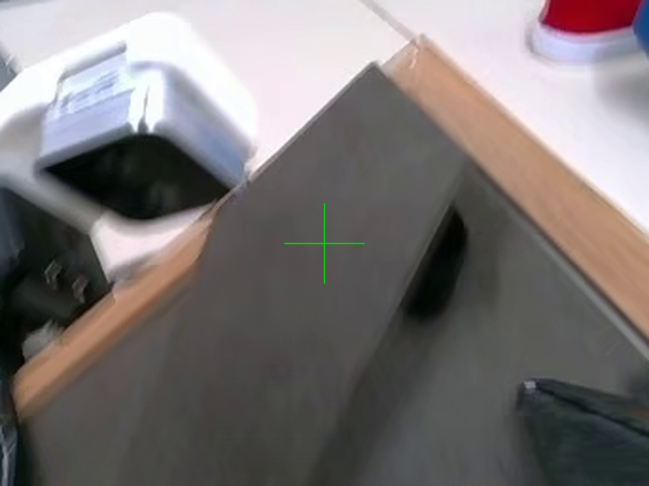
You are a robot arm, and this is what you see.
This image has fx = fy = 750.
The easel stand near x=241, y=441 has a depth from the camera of 115 mm.
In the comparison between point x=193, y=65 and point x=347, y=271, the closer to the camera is point x=347, y=271.
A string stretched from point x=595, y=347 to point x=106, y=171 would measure 113 mm.
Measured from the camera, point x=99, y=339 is 148 mm away.
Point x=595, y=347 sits 109 mm from the camera.
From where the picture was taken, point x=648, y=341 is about 109 mm away.
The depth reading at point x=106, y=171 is 172 mm.
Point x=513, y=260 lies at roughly 114 mm from the camera.
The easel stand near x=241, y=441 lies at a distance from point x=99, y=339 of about 48 mm.
